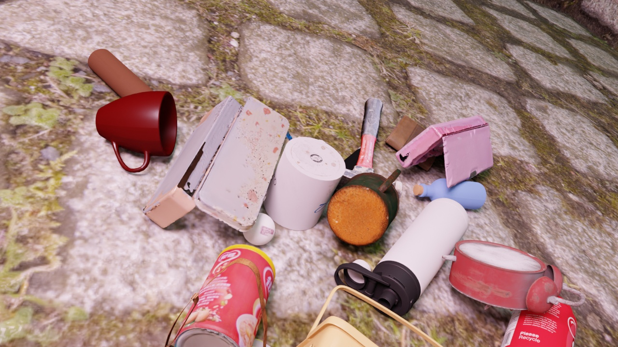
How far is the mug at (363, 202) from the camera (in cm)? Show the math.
Edges: (363, 172), (363, 245)
Actual size across the line of sight ≈ 9.7 cm
Size in pixels = 245 − 172 = 73 px
Focal length ≈ 440 px
Depth = focal length × actual size ÷ size in pixels = 440 × 9.7 ÷ 73 = 58.5 cm
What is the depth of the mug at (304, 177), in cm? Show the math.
Edges: (322, 140), (285, 227)
Actual size across the line of sight ≈ 13.1 cm
Size in pixels = √((322 − 285)² + (227 − 140)²) = 95 px
Depth = focal length × actual size ÷ size in pixels = 440 × 13.1 ÷ 95 = 60.7 cm
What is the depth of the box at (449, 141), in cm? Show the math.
Edges: (402, 166), (489, 126)
Actual size across the line of sight ≈ 17.0 cm
Size in pixels = √((489 − 402)² + (166 − 126)²) = 96 px
Depth = focal length × actual size ÷ size in pixels = 440 × 17.0 ÷ 96 = 77.9 cm
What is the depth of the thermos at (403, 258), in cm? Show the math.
Edges: (336, 284), (456, 201)
Actual size across the line of sight ≈ 20.0 cm
Size in pixels = √((456 − 336)² + (284 − 201)²) = 146 px
Depth = focal length × actual size ÷ size in pixels = 440 × 20.0 ÷ 146 = 60.3 cm
